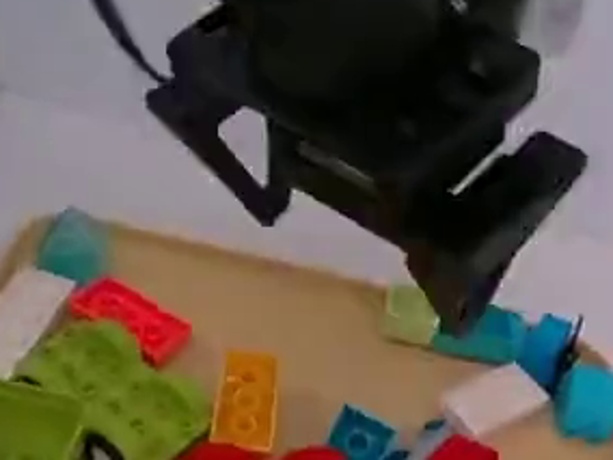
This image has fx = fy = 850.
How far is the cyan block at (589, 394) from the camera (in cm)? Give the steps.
Actual span ≈ 4.5 cm
Edges: (589, 366), (589, 441)
Span in pixels = 441 − 366 = 75 px
Depth = focal length × actual span ÷ span in pixels = 850 × 4.5 ÷ 75 = 51.0 cm
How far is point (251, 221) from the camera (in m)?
0.586
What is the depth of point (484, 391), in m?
0.500
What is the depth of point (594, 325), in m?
0.594
